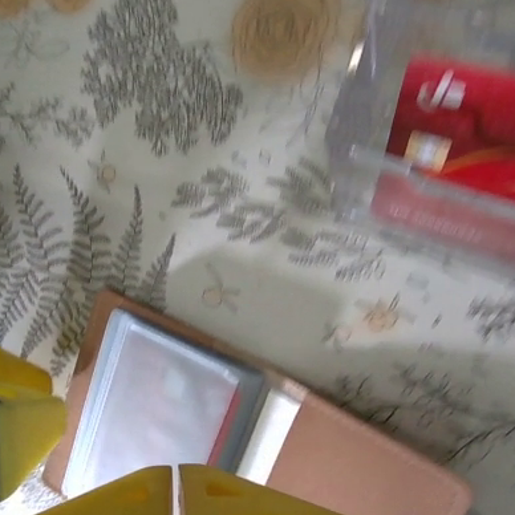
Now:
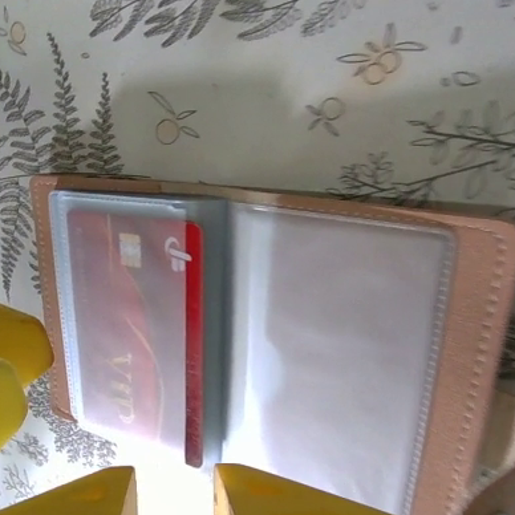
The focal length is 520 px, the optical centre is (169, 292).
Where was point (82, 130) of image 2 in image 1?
[140, 267]
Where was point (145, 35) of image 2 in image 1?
[216, 224]
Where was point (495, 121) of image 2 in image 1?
[447, 386]
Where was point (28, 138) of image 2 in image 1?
[88, 253]
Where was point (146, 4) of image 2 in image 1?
[224, 204]
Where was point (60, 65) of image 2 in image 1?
[137, 213]
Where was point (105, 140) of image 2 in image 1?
[157, 282]
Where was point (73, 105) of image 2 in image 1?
[139, 246]
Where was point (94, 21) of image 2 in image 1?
[178, 196]
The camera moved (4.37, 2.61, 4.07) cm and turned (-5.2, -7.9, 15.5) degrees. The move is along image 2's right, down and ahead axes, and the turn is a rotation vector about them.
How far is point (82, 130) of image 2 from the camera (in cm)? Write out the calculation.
Same point in image 1: (140, 267)
Lens distortion: small
Corrected for the turn = (140, 267) rotated by (5.2, 7.9, -15.5) degrees = (199, 219)
Disparity in x = 199 − 82 = 117 px
Pixels from centre = 199 − 169 = 30 px
Depth = (focal length × move right − pixels from centre × move ahead) / disparity = (520 × 4.37 − 30 × 4.07) / 117 = (2272.4 − 122.1) / 117 = 2150.3 / 117 = 18.4 cm
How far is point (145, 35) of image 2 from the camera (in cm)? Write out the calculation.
Same point in image 1: (216, 224)
Lens distortion: small
Corrected for the turn = (216, 224) rotated by (5.2, 7.9, -15.5) degrees = (263, 154)
Disparity in y = 154 − 35 = 119 px
Pixels from centre = 154 − 292 = -138 px
Depth = (focal length × move down − pixels from centre × move ahead) / disparity = (520 × 2.61 − (-138) × 4.07) / 119 = (1357.2 − (-561.66)) / 119 = 1918.86 / 119 = 16.1 cm
